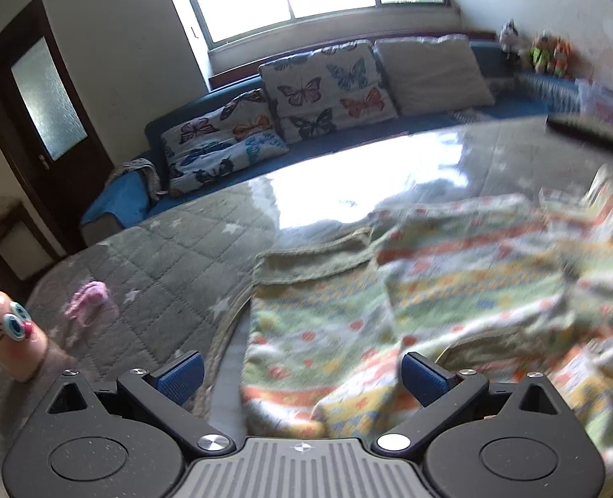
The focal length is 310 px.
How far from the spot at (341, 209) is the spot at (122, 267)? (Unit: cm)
Best guess: 28.8 cm.
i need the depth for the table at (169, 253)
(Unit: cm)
Depth: 34.4 cm.
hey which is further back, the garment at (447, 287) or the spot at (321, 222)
Looks like the spot at (321, 222).
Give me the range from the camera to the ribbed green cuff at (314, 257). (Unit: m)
The ribbed green cuff at (314, 257) sits about 0.266 m away.
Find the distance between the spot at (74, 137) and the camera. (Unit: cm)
178.5 cm from the camera.
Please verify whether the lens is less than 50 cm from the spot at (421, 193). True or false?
True
